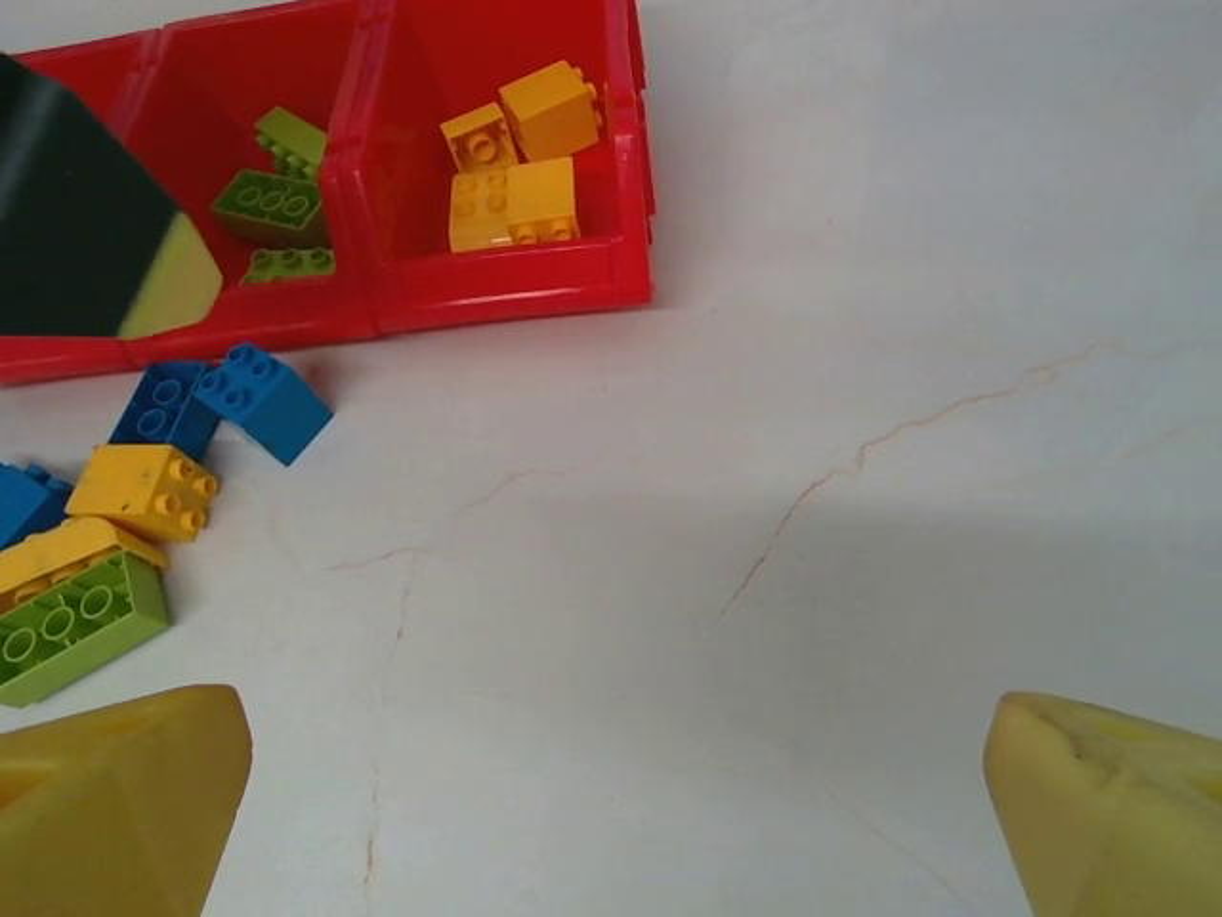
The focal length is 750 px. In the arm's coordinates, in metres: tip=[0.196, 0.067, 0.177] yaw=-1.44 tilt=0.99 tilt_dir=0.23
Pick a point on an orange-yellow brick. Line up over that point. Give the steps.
Orange-yellow brick: at (146, 488)
Where the gripper would land: (697, 819)
Offset right in the image ≈ -0.214 m
Offset up in the image ≈ 0.120 m
Image right, in the arm's axes = (cos(yaw), sin(yaw)) = (cos(-1.44), sin(-1.44)) = (0.130, -0.991)
Image up, in the arm's axes = (-sin(yaw), cos(yaw)) = (0.991, 0.130)
Move = offset right × image right + offset up × image up = -0.214 × (0.130, -0.991) + 0.120 × (0.991, 0.130) = (0.091, 0.228) m
Goal = tip + move = (0.196, 0.067) + (0.091, 0.228) = (0.287, 0.295) m
Distance to move = √(0.091² + 0.228²) = 0.245 m
Already lined up (within 0.02 m)? 0.245 ≥ 0.02, so no
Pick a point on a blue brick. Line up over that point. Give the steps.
Blue brick: at (252, 390)
Where the gripper would land: (697, 819)
Offset right in the image ≈ -0.173 m
Offset up in the image ≈ 0.159 m
Image right, in the arm's axes = (cos(yaw), sin(yaw)) = (cos(-1.44), sin(-1.44)) = (0.130, -0.991)
Image up, in the arm's axes = (-sin(yaw), cos(yaw)) = (0.991, 0.130)
Move = offset right × image right + offset up × image up = -0.173 × (0.130, -0.991) + 0.159 × (0.991, 0.130) = (0.135, 0.192) m
Goal = tip + move = (0.196, 0.067) + (0.135, 0.192) = (0.331, 0.259) m
Distance to move = √(0.135² + 0.192²) = 0.235 m
Already lined up (within 0.02 m)? 0.235 ≥ 0.02, so no
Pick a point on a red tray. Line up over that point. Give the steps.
Red tray: at (379, 71)
Where the gripper would land: (697, 819)
Offset right in the image ≈ -0.120 m
Offset up in the image ≈ 0.296 m
Image right, in the arm's axes = (cos(yaw), sin(yaw)) = (cos(-1.44), sin(-1.44)) = (0.130, -0.991)
Image up, in the arm's axes = (-sin(yaw), cos(yaw)) = (0.991, 0.130)
Move = offset right × image right + offset up × image up = -0.120 × (0.130, -0.991) + 0.296 × (0.991, 0.130) = (0.278, 0.157) m
Goal = tip + move = (0.196, 0.067) + (0.278, 0.157) = (0.474, 0.224) m
Distance to move = √(0.278² + 0.157²) = 0.319 m
Already lined up (within 0.02 m)? 0.319 ≥ 0.02, so no
